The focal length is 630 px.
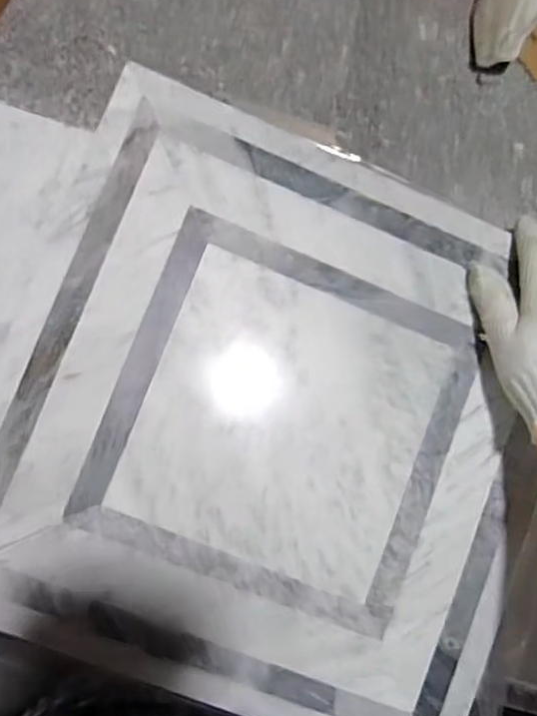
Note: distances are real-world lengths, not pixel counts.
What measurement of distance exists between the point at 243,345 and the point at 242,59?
228 millimetres

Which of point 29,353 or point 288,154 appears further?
point 288,154

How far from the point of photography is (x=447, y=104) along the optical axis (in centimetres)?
54.2

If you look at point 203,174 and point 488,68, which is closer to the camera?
point 203,174

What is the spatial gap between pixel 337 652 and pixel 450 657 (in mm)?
84

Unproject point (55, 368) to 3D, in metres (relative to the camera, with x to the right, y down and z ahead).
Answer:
(-0.146, 0.010, 0.429)

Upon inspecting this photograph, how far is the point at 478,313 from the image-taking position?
1.553 ft

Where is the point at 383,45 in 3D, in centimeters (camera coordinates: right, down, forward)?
(9.1, -24.4, 54.0)

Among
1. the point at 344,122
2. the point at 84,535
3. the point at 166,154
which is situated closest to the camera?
the point at 84,535

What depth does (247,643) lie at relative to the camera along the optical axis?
0.416 meters

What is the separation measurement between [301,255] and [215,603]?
25.6cm

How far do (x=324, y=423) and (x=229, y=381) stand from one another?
75 millimetres

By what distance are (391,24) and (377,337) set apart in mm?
260

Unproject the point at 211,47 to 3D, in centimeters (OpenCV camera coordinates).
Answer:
(-4.5, -23.4, 51.6)

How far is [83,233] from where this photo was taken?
452 millimetres

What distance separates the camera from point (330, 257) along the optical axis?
0.473 meters

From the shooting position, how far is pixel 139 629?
1.325ft

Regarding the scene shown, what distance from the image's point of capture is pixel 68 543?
0.411 meters

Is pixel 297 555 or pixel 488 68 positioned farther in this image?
pixel 488 68

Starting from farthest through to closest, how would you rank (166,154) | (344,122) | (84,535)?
(344,122) > (166,154) > (84,535)

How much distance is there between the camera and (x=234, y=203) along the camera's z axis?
1.553ft

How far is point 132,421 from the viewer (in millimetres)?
431

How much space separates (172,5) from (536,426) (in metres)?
0.415
